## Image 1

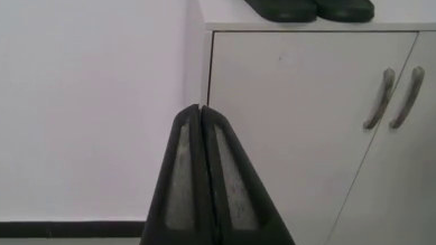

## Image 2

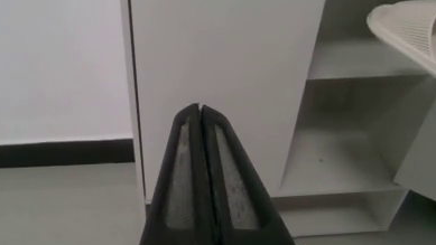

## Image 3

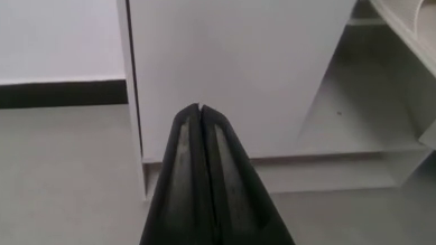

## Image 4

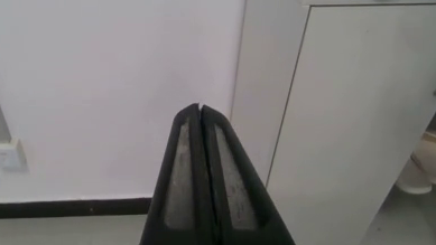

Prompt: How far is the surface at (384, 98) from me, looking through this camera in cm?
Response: 51.5

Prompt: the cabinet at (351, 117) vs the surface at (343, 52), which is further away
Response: cabinet at (351, 117)

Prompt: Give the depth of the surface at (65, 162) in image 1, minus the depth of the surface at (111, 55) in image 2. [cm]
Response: 10.2

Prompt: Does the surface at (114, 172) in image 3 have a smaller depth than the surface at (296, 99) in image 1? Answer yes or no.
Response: no

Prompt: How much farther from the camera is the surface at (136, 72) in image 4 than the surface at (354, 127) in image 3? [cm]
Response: 10.6

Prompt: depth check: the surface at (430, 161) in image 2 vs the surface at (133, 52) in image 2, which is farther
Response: surface at (430, 161) in image 2

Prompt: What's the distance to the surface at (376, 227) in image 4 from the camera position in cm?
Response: 88.2

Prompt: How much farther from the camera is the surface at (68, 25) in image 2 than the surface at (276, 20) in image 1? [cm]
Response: 24.6

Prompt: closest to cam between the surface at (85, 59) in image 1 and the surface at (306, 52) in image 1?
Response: surface at (306, 52) in image 1

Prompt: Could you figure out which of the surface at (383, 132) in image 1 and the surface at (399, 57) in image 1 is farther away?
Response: surface at (383, 132) in image 1

